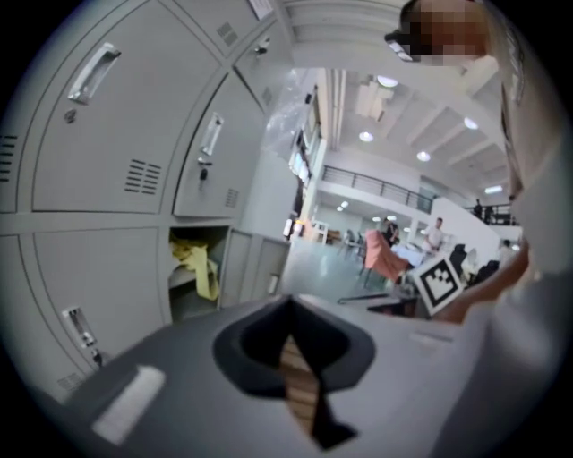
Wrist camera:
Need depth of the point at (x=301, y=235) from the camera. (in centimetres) The depth is 503.1 centimetres.
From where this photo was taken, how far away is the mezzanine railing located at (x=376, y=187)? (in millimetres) Roughly 5337 millimetres.
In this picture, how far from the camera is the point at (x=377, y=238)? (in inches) Estimated at 68.1 inches.
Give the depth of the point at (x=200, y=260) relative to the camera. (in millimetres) Around 456 millimetres.
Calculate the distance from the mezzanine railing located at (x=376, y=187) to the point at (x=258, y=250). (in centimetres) Approximately 666.1 centimetres.
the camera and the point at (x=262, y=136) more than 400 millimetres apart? Yes.
